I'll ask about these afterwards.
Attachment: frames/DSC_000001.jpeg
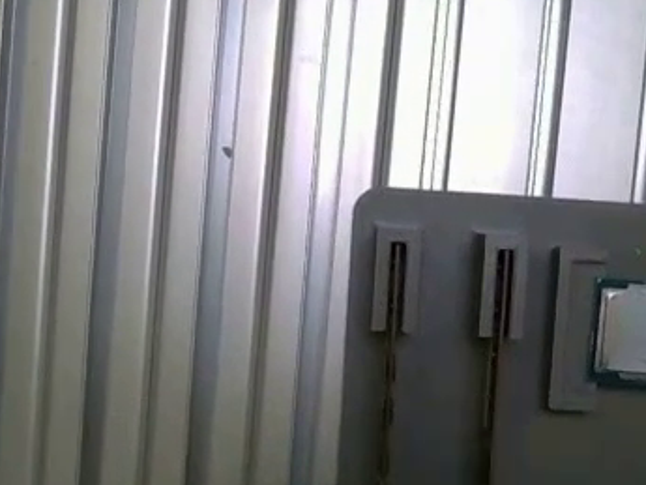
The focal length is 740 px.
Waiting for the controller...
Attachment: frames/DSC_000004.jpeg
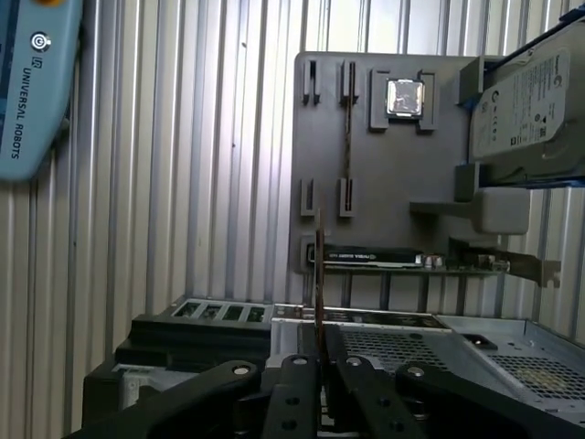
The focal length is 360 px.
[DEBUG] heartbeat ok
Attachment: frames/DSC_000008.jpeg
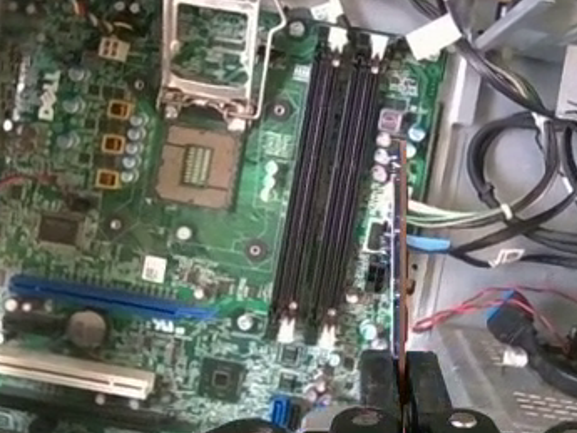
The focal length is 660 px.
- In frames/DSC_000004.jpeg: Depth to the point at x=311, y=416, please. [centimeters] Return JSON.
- {"answer_cm": 8.3}
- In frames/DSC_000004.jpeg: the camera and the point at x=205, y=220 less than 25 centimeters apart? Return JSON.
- {"answer": false}
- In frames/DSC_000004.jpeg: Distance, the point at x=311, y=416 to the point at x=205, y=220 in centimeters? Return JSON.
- {"answer_cm": 29.1}
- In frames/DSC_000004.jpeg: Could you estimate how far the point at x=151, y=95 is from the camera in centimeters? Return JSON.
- {"answer_cm": 34.8}
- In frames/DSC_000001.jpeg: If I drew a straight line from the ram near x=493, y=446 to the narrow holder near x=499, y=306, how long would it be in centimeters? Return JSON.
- {"answer_cm": 5.3}
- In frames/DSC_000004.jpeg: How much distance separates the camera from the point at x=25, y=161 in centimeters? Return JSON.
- {"answer_cm": 31.4}
